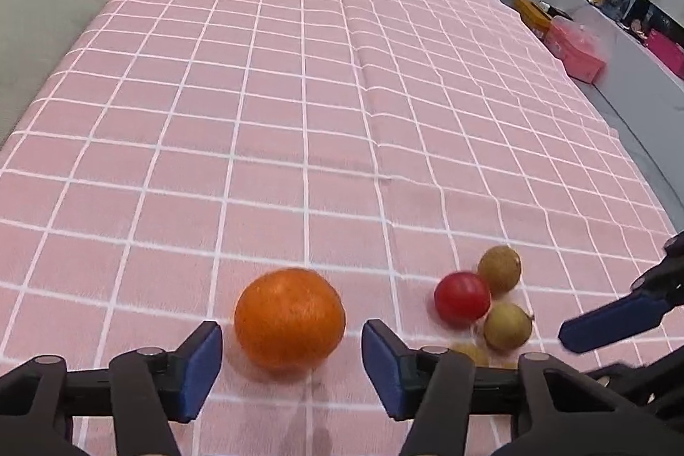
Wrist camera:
Of the two objects, the round brown fruit at pixel [509, 326] and the orange at pixel [290, 314], the one that is longer in reality is the orange.
The round brown fruit at pixel [509, 326] sits, compared with the orange at pixel [290, 314], to the right in the photo.
Moving the orange at pixel [290, 314] over to the small brown fruit at pixel [499, 269] requires a horizontal shift in the frame to the right.
